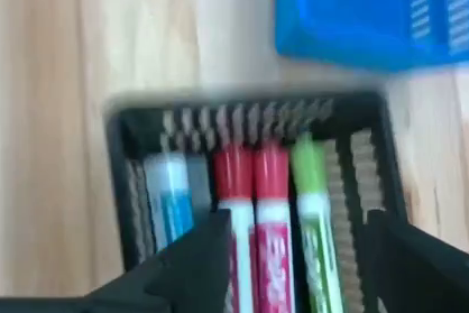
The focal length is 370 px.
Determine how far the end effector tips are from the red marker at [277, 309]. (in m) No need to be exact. 0.08
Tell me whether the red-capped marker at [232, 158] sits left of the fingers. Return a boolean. true
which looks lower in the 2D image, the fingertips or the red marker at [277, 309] the red marker at [277, 309]
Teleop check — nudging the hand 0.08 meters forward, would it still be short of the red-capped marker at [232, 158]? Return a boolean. false
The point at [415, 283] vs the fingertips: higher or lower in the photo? lower
